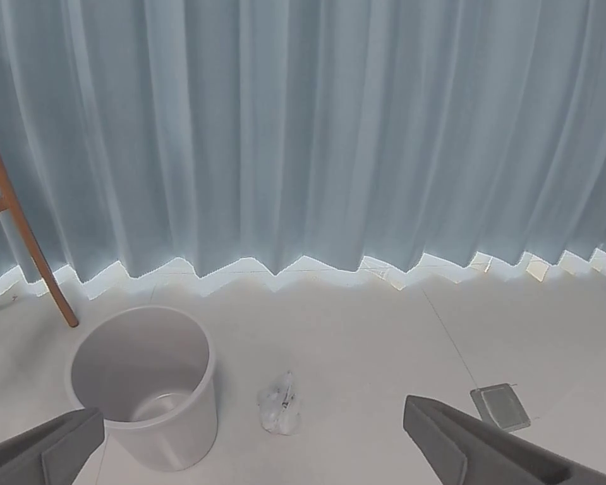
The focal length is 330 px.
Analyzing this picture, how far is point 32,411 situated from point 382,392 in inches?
29.80

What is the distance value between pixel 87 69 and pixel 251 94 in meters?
0.37

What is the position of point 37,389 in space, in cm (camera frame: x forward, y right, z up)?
(55.0, -59.0, -33.3)

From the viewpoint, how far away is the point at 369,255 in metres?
0.97

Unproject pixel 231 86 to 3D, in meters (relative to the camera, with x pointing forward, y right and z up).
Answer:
(0.703, -0.157, 0.360)

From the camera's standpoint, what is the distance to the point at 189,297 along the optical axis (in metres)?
0.85

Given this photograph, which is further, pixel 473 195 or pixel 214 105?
pixel 473 195

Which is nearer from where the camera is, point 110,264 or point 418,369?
point 418,369

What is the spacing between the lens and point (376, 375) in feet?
2.25

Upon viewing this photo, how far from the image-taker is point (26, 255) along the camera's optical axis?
2.508 ft

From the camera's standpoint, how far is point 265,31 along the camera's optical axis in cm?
62.9

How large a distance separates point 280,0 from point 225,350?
75.8cm

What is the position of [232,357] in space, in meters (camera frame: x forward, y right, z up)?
(0.702, -0.156, -0.259)

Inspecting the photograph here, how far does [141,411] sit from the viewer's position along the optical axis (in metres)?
0.56

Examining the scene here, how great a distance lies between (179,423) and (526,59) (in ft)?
3.43

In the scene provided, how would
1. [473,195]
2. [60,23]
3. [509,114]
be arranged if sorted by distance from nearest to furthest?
[60,23]
[509,114]
[473,195]

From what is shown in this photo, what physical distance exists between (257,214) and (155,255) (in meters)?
0.32

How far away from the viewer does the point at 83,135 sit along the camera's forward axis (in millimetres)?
690

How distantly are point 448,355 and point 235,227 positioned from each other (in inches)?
25.47

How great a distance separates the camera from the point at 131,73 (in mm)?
626

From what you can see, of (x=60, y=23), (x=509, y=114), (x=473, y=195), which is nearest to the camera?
(x=60, y=23)

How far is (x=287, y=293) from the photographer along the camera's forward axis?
2.919 feet
